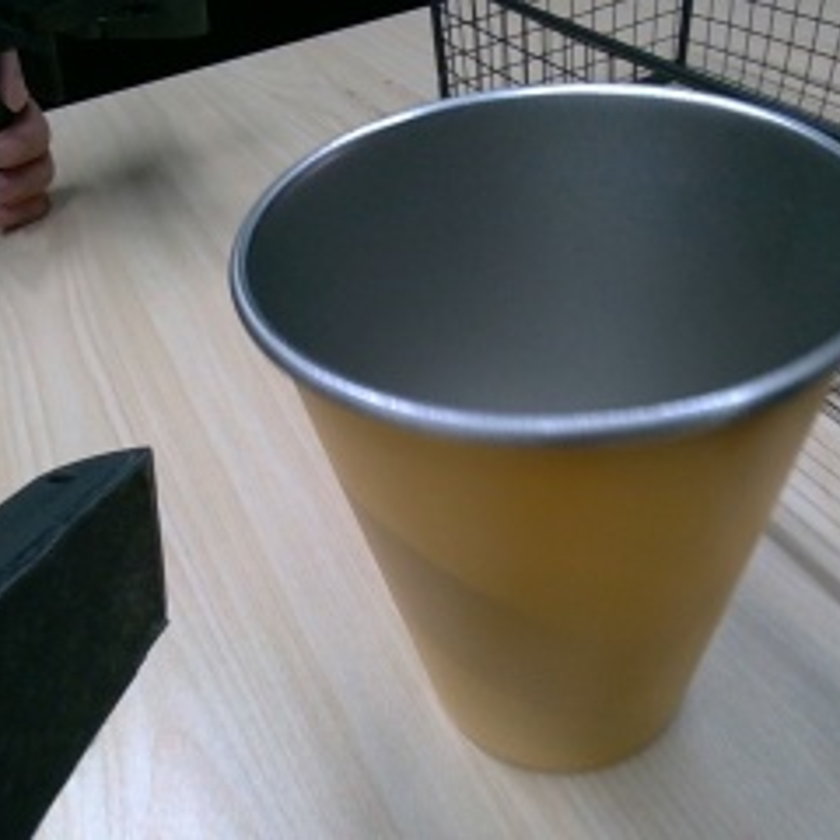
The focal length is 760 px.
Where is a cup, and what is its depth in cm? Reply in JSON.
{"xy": [575, 421], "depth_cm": 7.1}
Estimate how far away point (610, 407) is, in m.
0.16
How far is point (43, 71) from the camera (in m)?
0.30
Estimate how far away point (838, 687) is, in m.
0.16
